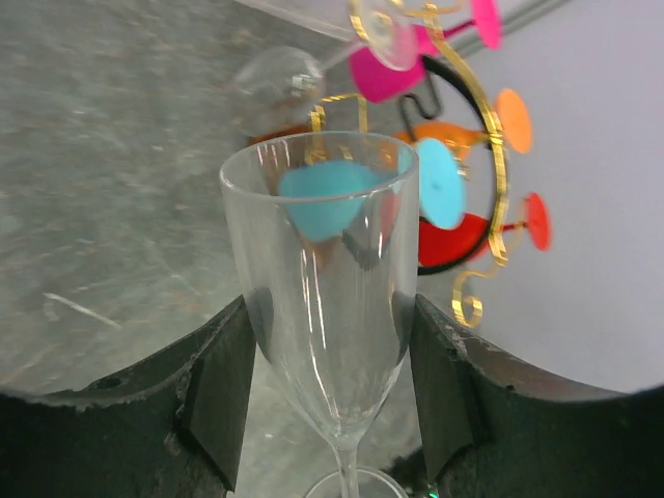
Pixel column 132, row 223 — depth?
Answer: 41.6 cm from the camera.
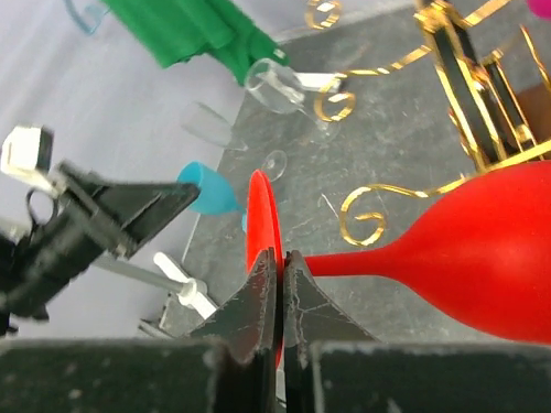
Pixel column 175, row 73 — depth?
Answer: 100.1 cm from the camera.
